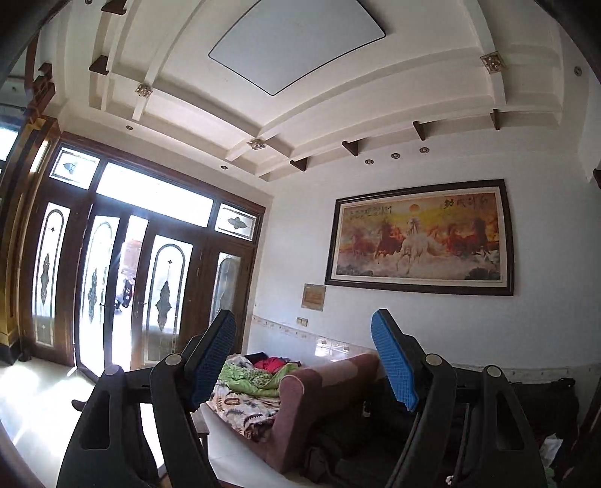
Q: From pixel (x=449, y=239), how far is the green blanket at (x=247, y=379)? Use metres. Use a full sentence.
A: The straight-line distance between pixel (x=449, y=239) and the green blanket at (x=247, y=379) is 2.2 m.
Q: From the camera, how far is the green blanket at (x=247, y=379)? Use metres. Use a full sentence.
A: Relative to the camera, the green blanket at (x=247, y=379) sits at a depth of 2.0 m.
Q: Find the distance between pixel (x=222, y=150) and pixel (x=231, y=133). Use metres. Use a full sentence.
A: The actual distance between pixel (x=222, y=150) and pixel (x=231, y=133) is close to 0.3 m.
